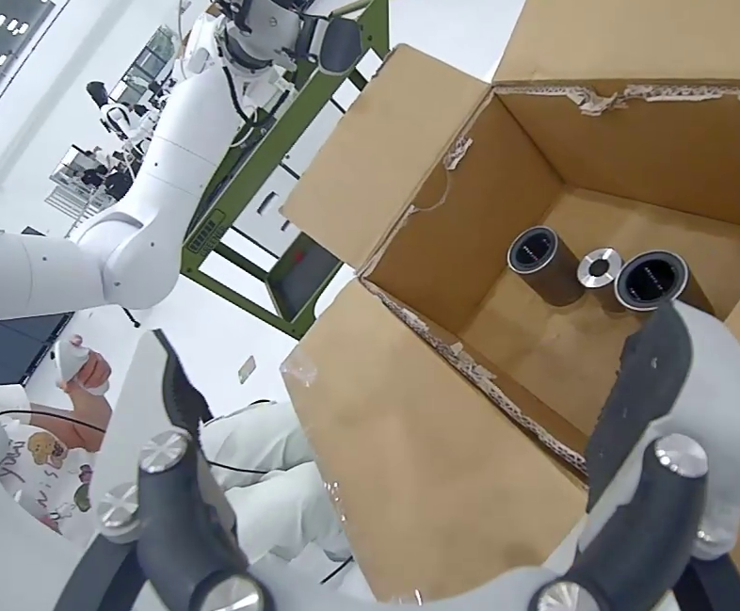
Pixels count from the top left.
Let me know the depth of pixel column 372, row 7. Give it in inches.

34.2

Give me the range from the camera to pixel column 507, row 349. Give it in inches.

18.1

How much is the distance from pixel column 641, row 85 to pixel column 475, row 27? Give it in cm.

248.0

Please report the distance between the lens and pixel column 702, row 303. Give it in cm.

30.5

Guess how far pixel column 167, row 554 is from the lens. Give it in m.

0.068

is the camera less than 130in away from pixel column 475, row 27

yes

